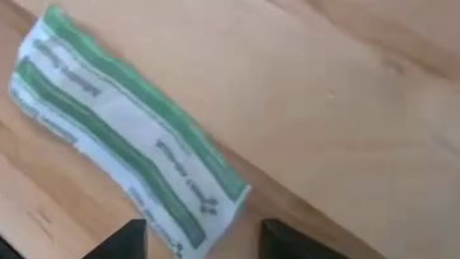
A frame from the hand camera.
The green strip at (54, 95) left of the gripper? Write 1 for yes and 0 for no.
1
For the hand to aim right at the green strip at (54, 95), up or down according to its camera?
up
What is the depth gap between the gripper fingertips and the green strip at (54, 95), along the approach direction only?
0.033m
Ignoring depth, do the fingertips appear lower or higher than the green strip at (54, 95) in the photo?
lower
